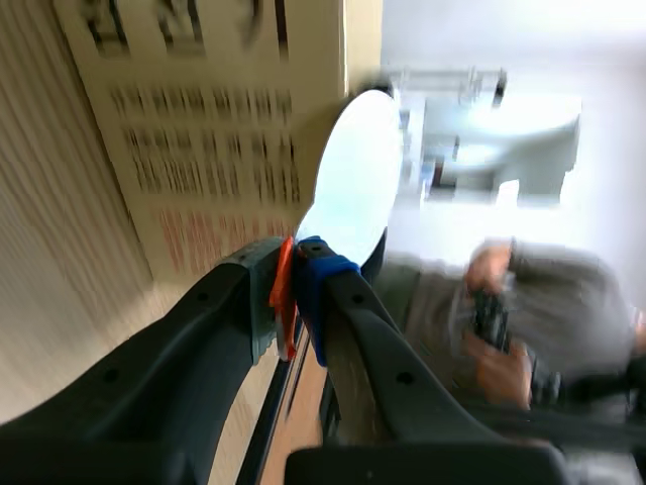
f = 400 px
Tell me whether the point at x=381, y=115 is closer to the camera than the point at x=537, y=183. Answer yes or no.
yes
Tell me whether the point at x=62, y=168 is closer to the camera than the point at x=476, y=239. Answer yes or no.
yes
Tell me whether the point at x=437, y=173 is closer to the camera than the point at x=145, y=82. Answer yes or no.
no
Between the point at x=96, y=88 and the point at x=476, y=239, what's the distance? A rough figure will do.
Straight line: 96 in.
Please report the distance between the lens and the point at x=96, y=88. A rough figure will do.
Close to 6 in.
Estimate the real-world distance between the point at x=145, y=82 and the point at x=381, y=115. A rough figure will do.
Approximately 3 in.
